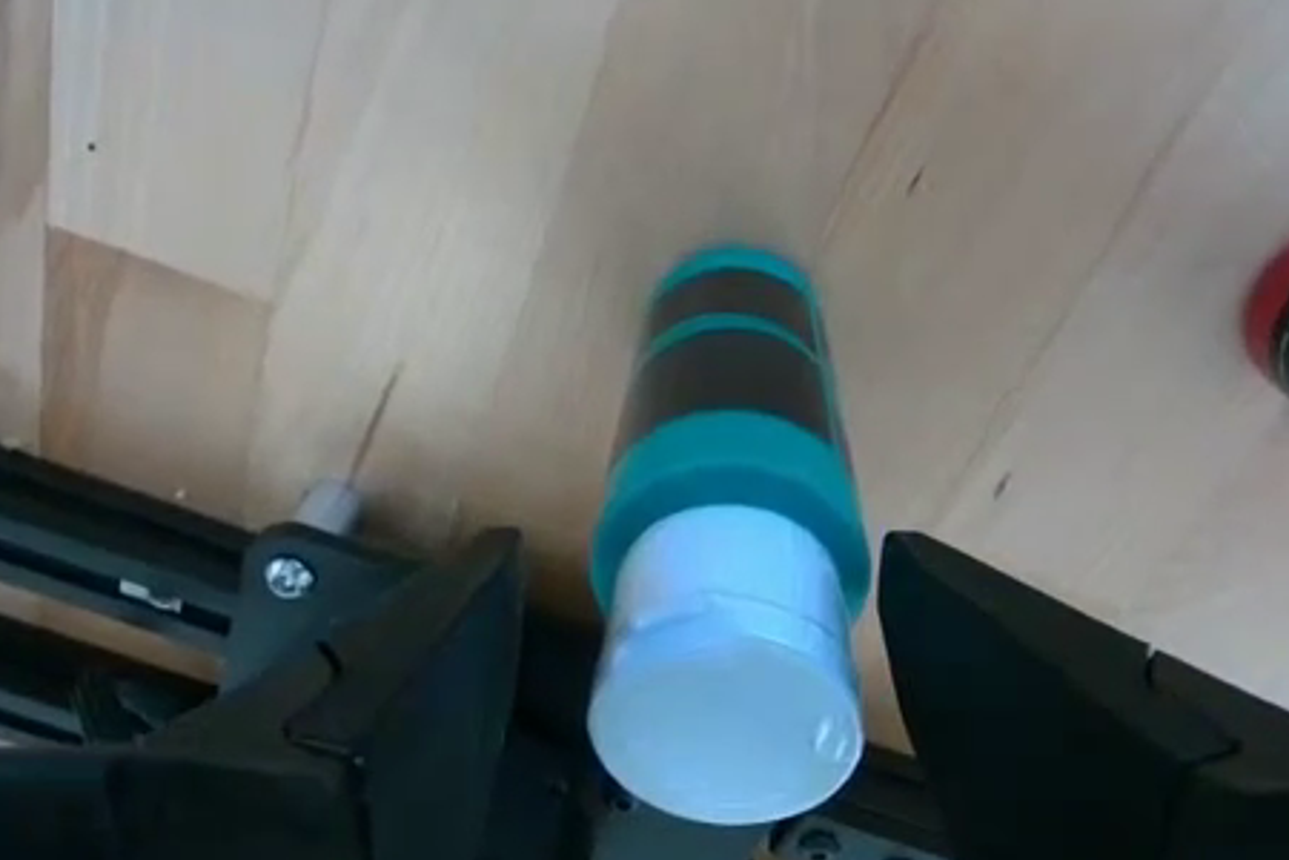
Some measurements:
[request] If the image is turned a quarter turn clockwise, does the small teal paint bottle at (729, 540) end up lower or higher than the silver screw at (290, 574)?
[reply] Lower
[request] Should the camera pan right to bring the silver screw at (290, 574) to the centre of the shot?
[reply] No
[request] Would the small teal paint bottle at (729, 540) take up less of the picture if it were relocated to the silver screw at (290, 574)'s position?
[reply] Yes
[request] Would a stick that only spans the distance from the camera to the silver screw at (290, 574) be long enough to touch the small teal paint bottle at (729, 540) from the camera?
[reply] Yes
